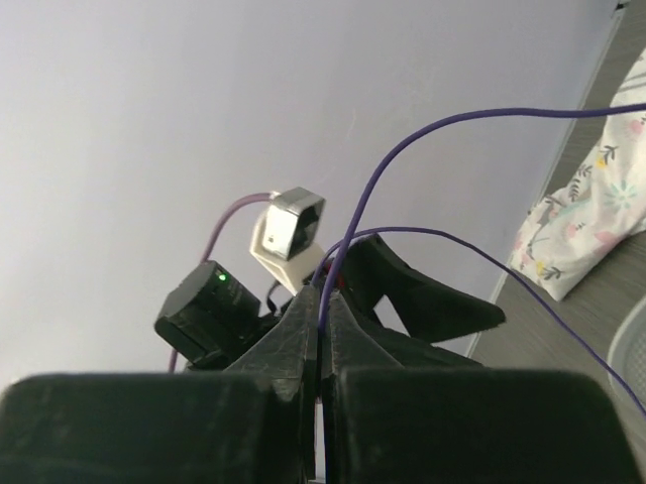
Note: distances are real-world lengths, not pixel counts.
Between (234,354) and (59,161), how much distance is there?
51.3 cm

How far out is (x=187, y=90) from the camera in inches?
25.31

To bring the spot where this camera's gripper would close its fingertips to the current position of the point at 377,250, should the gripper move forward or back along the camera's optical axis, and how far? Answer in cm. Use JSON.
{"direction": "forward", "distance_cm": 19.6}

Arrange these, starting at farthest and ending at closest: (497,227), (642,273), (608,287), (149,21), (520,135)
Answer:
(497,227) > (520,135) > (149,21) > (608,287) > (642,273)

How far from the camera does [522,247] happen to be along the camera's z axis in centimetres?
60.9

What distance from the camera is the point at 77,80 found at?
2.057 feet

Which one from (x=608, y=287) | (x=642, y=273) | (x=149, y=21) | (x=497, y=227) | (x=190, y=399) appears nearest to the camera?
(x=190, y=399)

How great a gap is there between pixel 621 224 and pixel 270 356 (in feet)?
1.670

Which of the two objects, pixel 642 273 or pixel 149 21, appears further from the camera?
pixel 149 21

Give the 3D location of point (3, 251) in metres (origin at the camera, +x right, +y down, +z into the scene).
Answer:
(-0.512, 0.015, 0.702)

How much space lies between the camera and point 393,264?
342 mm

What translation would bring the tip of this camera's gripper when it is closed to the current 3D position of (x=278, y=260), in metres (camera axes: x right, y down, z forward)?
(-0.031, -0.007, 0.153)

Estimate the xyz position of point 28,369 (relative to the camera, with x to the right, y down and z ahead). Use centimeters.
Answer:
(-52.3, 22.7, 77.6)

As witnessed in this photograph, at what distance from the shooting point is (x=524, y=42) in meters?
0.655

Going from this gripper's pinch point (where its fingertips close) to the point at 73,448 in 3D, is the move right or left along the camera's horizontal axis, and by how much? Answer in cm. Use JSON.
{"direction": "left", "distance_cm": 1.8}

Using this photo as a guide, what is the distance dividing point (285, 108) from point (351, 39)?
138mm

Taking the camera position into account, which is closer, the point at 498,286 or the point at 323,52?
the point at 323,52

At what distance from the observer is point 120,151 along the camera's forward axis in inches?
26.18

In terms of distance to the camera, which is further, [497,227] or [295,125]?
[497,227]

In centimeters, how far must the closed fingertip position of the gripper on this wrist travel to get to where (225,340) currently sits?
19.9

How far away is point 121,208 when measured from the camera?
693 millimetres

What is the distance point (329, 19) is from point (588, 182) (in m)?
0.413

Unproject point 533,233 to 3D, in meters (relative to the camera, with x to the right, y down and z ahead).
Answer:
(0.287, -0.012, 0.588)

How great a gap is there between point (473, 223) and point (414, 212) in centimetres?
10.8

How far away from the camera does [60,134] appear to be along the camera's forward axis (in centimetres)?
65.0

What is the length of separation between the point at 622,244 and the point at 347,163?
38.9 cm

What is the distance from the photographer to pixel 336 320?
0.111 metres
